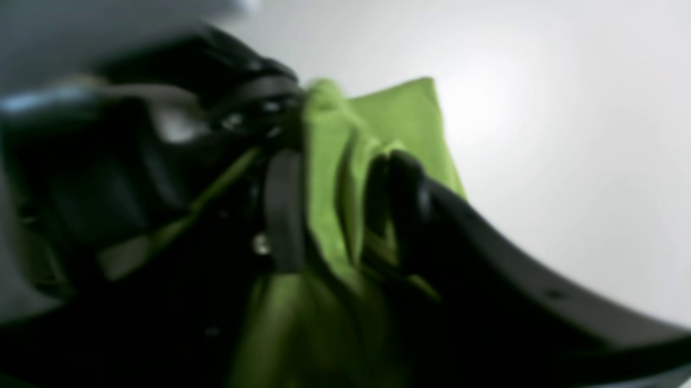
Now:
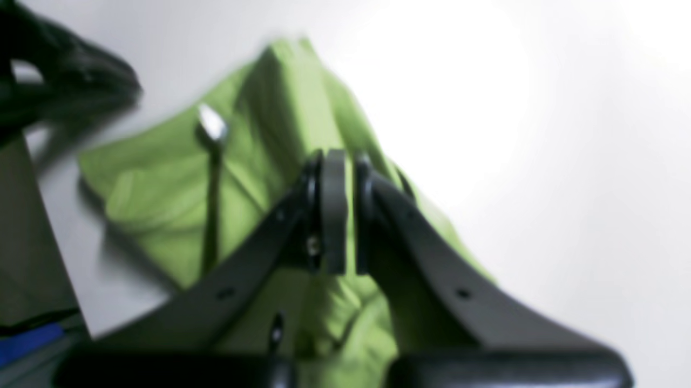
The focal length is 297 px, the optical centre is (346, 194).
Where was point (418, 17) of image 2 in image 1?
[538, 78]
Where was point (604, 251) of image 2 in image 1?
out of view
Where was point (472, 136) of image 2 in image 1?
[560, 249]
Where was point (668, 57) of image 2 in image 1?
out of view
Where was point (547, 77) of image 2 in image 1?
[683, 190]
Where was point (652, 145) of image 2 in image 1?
out of view
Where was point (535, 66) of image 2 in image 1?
[674, 173]
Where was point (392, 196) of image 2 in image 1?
on the gripper
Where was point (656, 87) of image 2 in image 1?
out of view
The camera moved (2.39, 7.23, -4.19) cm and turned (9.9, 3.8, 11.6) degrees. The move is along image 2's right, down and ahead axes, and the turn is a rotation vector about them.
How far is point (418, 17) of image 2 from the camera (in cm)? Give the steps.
Match in image 1: (538, 78)
Lens distortion: small
Without the rotation = (538, 78) rotated by (-9.9, -3.8, -11.6) degrees = (482, 106)
Shift in y = 106 - 17 = 89 px
Pixels from centre = 106 - 194 = -88 px
Depth = (focal length · move down - pixels from centre · move ahead) / shift = (297 · 7.23 - (-88) · (-4.19)) / 89 = (2147.31 - 368.72) / 89 = 1778.59 / 89 = 20.0 cm
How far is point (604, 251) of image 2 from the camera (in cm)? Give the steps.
Match in image 1: out of view, so can't triangulate
Depth by eye ≈ 20.3 cm
